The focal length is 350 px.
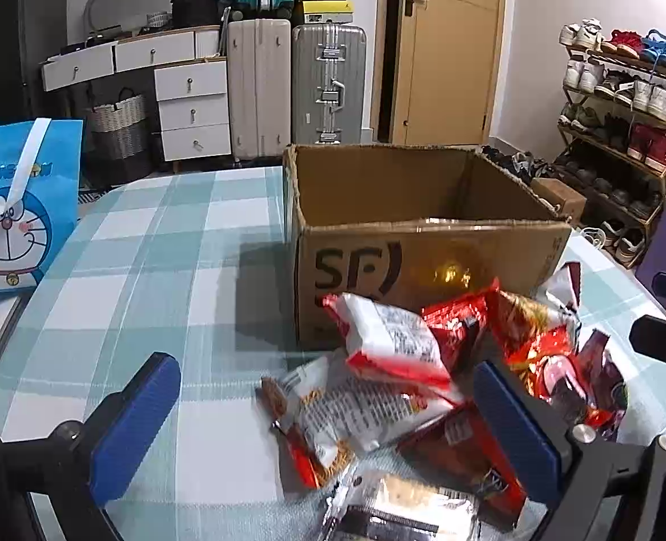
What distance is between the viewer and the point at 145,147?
2.018 meters

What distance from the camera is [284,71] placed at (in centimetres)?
191.7

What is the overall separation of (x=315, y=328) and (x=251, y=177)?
44.8cm

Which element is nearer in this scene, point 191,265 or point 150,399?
point 150,399

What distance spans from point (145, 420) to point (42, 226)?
639 millimetres

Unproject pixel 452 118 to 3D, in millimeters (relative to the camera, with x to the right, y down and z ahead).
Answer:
(1101, -1387, 2896)

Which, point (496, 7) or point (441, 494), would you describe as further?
point (496, 7)

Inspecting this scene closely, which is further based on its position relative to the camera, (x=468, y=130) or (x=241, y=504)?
(x=468, y=130)

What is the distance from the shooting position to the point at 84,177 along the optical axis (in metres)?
1.994

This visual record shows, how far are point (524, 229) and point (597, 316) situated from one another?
0.814 ft

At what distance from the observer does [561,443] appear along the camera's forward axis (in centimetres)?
6.5

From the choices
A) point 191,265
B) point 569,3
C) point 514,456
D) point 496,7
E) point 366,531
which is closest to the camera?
point 514,456

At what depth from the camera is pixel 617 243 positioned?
1.570 m

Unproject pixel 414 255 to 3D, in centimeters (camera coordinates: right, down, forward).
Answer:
(6.4, -1.1, 27.1)

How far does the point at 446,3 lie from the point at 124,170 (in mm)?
2877

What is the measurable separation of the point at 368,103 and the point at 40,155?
8.849 feet

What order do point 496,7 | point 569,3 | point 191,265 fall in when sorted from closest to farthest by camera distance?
point 191,265
point 569,3
point 496,7

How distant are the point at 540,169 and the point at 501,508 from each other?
8.596ft

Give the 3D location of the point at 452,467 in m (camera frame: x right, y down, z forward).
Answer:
(0.086, 0.142, 0.214)

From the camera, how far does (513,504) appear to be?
0.612 feet

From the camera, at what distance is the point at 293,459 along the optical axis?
22.3cm

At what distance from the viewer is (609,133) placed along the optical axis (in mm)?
1517

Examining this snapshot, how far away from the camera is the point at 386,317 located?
24.6 centimetres
